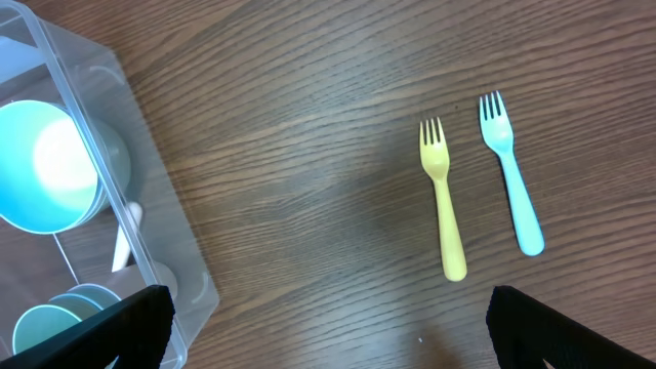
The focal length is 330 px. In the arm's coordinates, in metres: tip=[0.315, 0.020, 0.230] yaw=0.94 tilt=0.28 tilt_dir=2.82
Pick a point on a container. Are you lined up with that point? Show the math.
Container: pixel (59, 70)
Spot straight below the gripper: (347, 180)
Offset right in the picture ≈ -0.212 m
Offset up in the picture ≈ 0.093 m
Picture right, in the arm's axes = (cos(yaw), sin(yaw)) = (cos(0.94), sin(0.94)) = (0.590, 0.808)
Picture up, in the arm's axes = (-sin(yaw), cos(yaw)) = (-0.808, 0.590)
Move = offset right * picture right + offset up * picture up = -0.212 * (0.590, 0.808) + 0.093 * (-0.808, 0.590) = (-0.200, -0.116) m
Target = tip + move = (0.315, 0.020) + (-0.200, -0.116) = (0.115, -0.096) m
Length of the move = sqrt((-0.200)^2 + (-0.116)^2) = 0.231 m
Lined up (within 0.02 m)? 0.231 >= 0.02, so no
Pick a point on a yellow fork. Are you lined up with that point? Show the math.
Yellow fork: pixel (434, 150)
Spot straight below the gripper: (347, 180)
Offset right in the picture ≈ 0.080 m
Offset up in the picture ≈ 0.033 m
Picture right, in the arm's axes = (cos(yaw), sin(yaw)) = (cos(0.94), sin(0.94)) = (0.590, 0.808)
Picture up, in the arm's axes = (-sin(yaw), cos(yaw)) = (-0.808, 0.590)
Move = offset right * picture right + offset up * picture up = 0.080 * (0.590, 0.808) + 0.033 * (-0.808, 0.590) = (0.021, 0.084) m
Target = tip + move = (0.315, 0.020) + (0.021, 0.084) = (0.336, 0.104) m
Length of the move = sqrt(0.021^2 + 0.084^2) = 0.087 m
Lined up (within 0.02 m)? 0.087 >= 0.02, so no
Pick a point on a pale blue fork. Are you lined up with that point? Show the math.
Pale blue fork: pixel (495, 122)
Spot straight below the gripper: (347, 180)
Offset right in the picture ≈ 0.132 m
Offset up in the picture ≈ 0.058 m
Picture right, in the arm's axes = (cos(yaw), sin(yaw)) = (cos(0.94), sin(0.94)) = (0.590, 0.808)
Picture up, in the arm's axes = (-sin(yaw), cos(yaw)) = (-0.808, 0.590)
Move = offset right * picture right + offset up * picture up = 0.132 * (0.590, 0.808) + 0.058 * (-0.808, 0.590) = (0.031, 0.141) m
Target = tip + move = (0.315, 0.020) + (0.031, 0.141) = (0.346, 0.161) m
Length of the move = sqrt(0.031^2 + 0.141^2) = 0.144 m
Lined up (within 0.02 m)? 0.144 >= 0.02, so no
